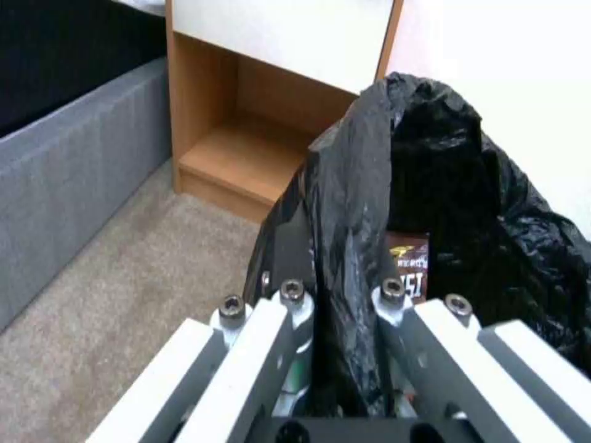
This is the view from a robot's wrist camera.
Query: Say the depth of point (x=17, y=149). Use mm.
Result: 407 mm
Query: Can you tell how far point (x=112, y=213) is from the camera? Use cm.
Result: 59.6 cm
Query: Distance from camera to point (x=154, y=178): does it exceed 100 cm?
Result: no
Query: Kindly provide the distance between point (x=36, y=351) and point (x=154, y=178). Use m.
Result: 0.360 m
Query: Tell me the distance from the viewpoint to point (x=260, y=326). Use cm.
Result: 8.1 cm
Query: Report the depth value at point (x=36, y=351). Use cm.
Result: 42.1 cm
